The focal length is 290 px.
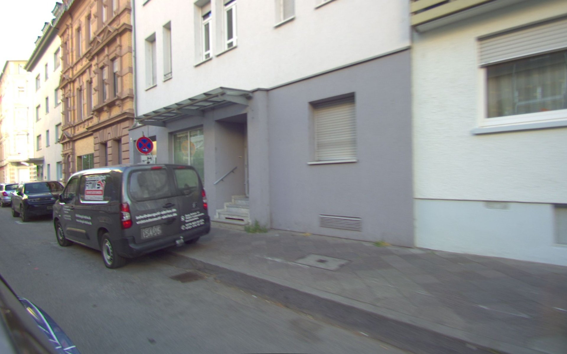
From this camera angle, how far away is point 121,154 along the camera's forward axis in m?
14.3

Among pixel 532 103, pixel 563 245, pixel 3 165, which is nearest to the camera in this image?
pixel 563 245

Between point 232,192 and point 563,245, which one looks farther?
point 232,192

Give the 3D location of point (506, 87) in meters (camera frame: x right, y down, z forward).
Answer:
(3.68, -1.40, 4.77)

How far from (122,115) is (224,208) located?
7.22 m

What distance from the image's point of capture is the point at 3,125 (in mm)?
45047

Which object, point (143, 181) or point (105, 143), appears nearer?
point (143, 181)

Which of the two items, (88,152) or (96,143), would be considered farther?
(88,152)

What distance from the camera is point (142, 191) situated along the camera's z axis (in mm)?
4940

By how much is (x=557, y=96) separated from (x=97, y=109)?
689 inches

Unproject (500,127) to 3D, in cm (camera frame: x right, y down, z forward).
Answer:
(342, -73, 456)

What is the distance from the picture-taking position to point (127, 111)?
12831mm

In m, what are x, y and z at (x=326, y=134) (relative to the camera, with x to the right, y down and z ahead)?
(1.06, -0.92, 6.66)

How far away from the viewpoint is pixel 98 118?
50.1ft

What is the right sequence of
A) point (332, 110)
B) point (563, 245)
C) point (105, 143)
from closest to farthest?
point (563, 245)
point (332, 110)
point (105, 143)

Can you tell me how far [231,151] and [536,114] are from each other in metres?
6.82

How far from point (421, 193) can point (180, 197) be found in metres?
4.35

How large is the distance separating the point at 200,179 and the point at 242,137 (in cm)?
330

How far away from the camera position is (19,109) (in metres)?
38.4

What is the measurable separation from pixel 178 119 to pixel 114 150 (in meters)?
6.68

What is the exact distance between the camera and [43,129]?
26118 mm

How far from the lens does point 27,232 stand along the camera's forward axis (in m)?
9.39

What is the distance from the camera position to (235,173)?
347 inches
